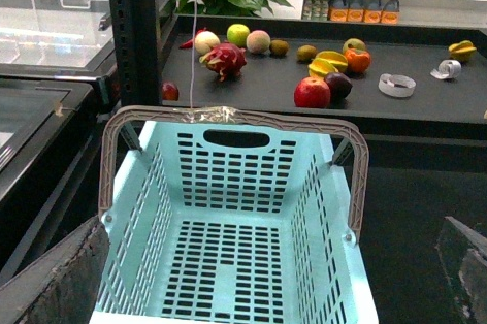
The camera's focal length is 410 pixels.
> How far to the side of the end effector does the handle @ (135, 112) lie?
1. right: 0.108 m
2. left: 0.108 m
2
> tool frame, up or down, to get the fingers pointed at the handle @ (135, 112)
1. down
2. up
1
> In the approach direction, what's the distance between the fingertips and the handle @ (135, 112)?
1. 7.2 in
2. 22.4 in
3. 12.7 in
3
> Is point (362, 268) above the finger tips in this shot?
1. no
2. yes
1
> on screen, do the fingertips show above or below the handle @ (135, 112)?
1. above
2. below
2
